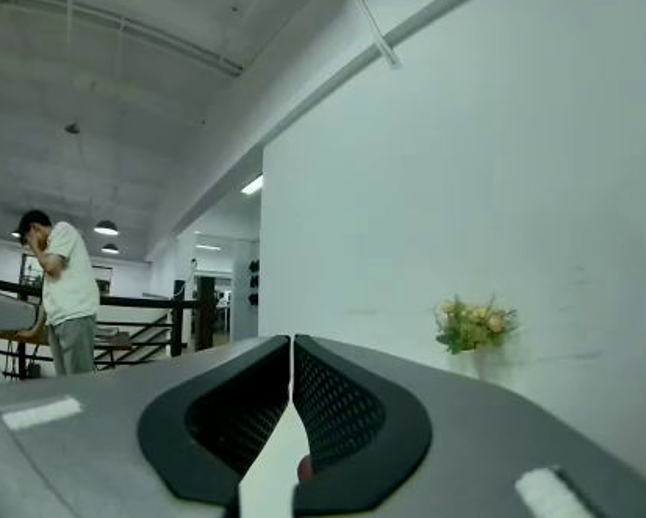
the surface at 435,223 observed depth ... 2 ft
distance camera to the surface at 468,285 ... 2 ft
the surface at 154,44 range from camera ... 4 ft
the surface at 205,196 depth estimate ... 7 ft
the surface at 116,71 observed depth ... 5 ft
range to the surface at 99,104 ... 6 ft
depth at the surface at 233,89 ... 7 ft
